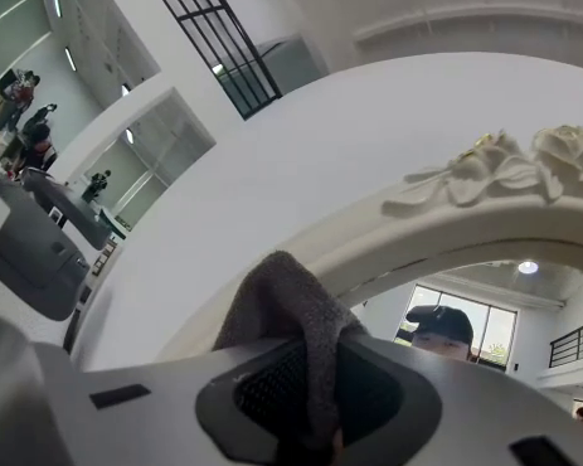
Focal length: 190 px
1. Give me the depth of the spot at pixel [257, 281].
about 105 millimeters
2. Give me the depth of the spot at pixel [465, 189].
about 85 millimeters
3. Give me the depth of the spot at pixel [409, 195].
about 106 millimeters
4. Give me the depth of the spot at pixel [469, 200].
about 82 millimeters
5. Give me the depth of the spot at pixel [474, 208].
about 80 millimeters
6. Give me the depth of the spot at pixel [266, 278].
about 106 millimeters
